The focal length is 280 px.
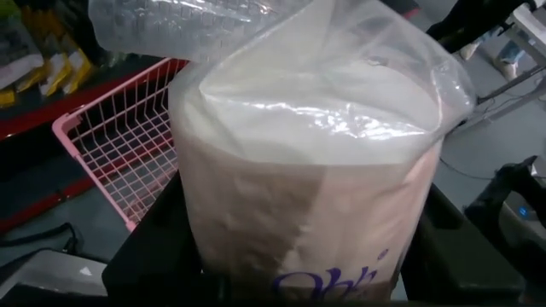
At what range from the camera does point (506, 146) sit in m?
1.94

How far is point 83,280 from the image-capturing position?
825 millimetres

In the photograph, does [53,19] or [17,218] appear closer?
[53,19]

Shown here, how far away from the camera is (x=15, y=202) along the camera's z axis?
0.98 meters

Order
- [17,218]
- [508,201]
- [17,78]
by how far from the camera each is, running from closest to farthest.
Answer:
1. [17,78]
2. [17,218]
3. [508,201]

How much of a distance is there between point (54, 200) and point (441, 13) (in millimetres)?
3015

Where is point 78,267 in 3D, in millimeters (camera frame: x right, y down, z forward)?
(-569, 334, 833)

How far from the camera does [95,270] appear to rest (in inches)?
33.02

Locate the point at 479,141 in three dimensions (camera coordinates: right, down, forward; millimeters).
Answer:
(1393, -92, 1866)

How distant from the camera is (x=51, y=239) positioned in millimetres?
983

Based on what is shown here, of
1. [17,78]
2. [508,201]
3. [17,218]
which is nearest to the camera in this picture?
[17,78]

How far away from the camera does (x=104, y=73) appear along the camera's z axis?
0.77m

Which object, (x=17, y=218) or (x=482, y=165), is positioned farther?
(x=482, y=165)

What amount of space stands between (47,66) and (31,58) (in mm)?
33

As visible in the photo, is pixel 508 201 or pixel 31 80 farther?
pixel 508 201

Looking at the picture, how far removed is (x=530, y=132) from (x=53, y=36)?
111.99 inches

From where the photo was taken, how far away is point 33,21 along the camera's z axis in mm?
724

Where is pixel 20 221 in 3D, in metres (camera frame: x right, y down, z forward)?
(-0.878, 0.233, 0.986)

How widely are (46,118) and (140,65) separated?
277 millimetres

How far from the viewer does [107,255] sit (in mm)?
1056

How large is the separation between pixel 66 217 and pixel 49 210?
6.1 cm

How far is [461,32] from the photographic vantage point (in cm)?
153.6

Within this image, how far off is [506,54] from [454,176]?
1563mm
